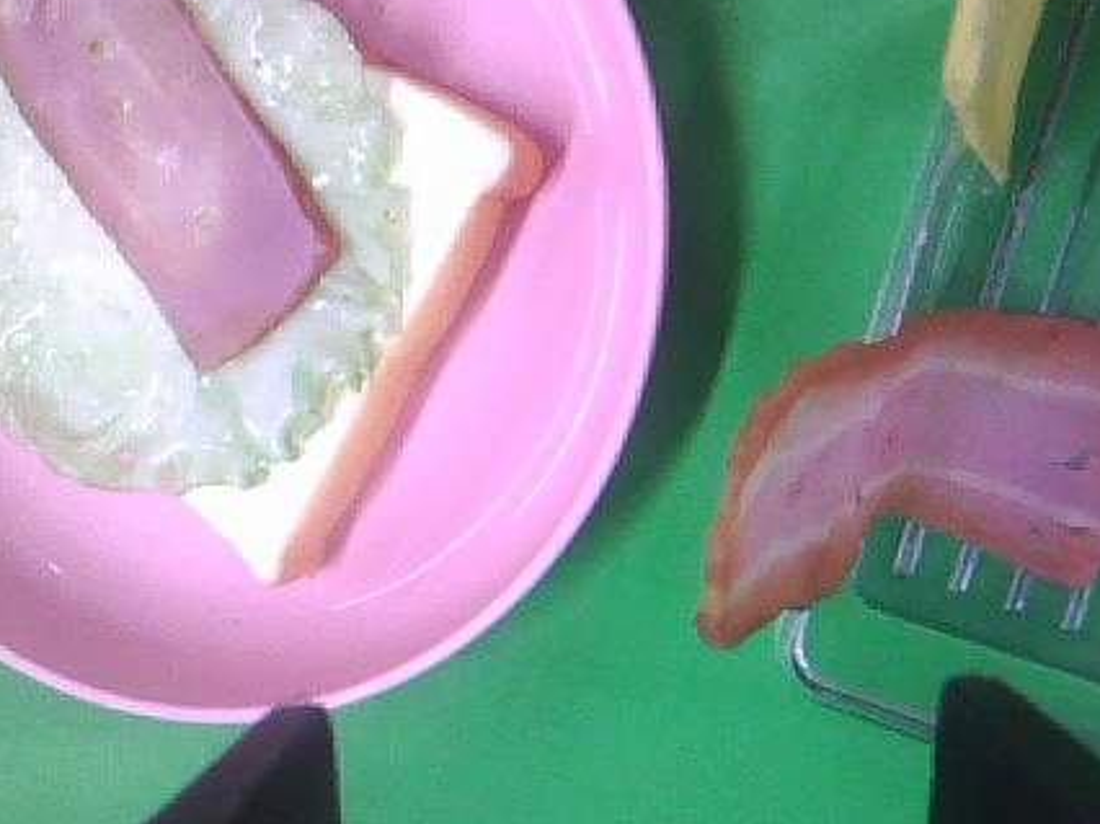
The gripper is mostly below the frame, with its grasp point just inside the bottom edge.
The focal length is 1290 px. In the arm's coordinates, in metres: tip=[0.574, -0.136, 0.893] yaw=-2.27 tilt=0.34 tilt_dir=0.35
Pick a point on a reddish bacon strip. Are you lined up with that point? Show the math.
Reddish bacon strip: pixel (985, 424)
Where the gripper would land: (727, 604)
Offset right in the image: about 0.034 m
Offset up in the image: about 0.011 m
Image right, in the arm's axes = (cos(yaw), sin(yaw)) = (cos(-2.27), sin(-2.27)) = (-0.644, -0.765)
Image up, in the arm's axes = (-sin(yaw), cos(yaw)) = (0.765, -0.644)
Move = offset right * image right + offset up * image up = 0.034 * (-0.644, -0.765) + 0.011 * (0.765, -0.644) = (-0.013, -0.033) m
New position = tip + move = (0.574, -0.136) + (-0.013, -0.033) = (0.561, -0.169) m
Distance to move = sqrt((-0.013)^2 + (-0.033)^2) = 0.035 m
Lined up (within 0.02 m)? 0.035 >= 0.02, so no
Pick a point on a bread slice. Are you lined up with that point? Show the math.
Bread slice: pixel (468, 161)
Where the gripper would land: (727, 604)
Offset right in the image: about -0.067 m
Offset up in the image: about 0.060 m
Image right, in the arm's axes = (cos(yaw), sin(yaw)) = (cos(-2.27), sin(-2.27)) = (-0.644, -0.765)
Image up, in the arm's axes = (-sin(yaw), cos(yaw)) = (0.765, -0.644)
Move = offset right * image right + offset up * image up = -0.067 * (-0.644, -0.765) + 0.060 * (0.765, -0.644) = (0.089, 0.013) m
New position = tip + move = (0.574, -0.136) + (0.089, 0.013) = (0.663, -0.123) m
Distance to move = sqrt(0.089^2 + 0.013^2) = 0.090 m
Lined up (within 0.02 m)? 0.090 >= 0.02, so no
